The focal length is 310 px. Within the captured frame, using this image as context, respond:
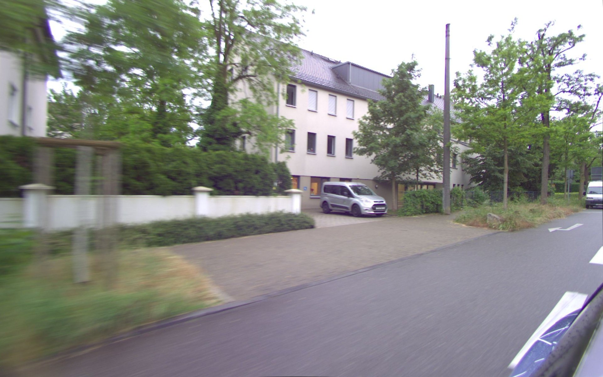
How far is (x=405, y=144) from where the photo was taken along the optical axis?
1704 centimetres

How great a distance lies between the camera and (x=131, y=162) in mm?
8109

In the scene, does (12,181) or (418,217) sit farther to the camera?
(418,217)

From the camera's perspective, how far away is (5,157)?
21.7ft

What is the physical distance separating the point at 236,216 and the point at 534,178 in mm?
38244

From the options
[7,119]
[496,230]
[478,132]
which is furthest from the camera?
[478,132]

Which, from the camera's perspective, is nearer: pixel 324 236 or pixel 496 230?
pixel 324 236

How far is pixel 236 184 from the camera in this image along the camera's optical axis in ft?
34.6

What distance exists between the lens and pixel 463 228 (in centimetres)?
1205

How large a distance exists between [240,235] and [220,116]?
556 centimetres

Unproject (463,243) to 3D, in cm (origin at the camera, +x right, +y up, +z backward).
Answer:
(474, -160, -889)

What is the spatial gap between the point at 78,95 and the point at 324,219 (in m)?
10.6

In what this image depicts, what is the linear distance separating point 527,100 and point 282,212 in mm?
13187

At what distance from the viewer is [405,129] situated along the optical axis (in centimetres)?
1739

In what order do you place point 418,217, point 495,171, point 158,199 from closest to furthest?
point 158,199, point 418,217, point 495,171

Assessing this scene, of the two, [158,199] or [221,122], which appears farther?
[221,122]

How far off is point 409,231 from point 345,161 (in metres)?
12.4

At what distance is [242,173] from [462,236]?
748cm

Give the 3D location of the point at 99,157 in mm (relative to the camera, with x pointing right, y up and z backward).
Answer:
(-5353, 718, -8442)

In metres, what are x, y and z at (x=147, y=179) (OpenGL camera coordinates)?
(-4.08, 0.13, -8.47)

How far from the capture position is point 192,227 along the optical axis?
8.41 metres

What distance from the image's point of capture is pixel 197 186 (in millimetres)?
9419

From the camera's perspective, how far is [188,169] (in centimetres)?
913
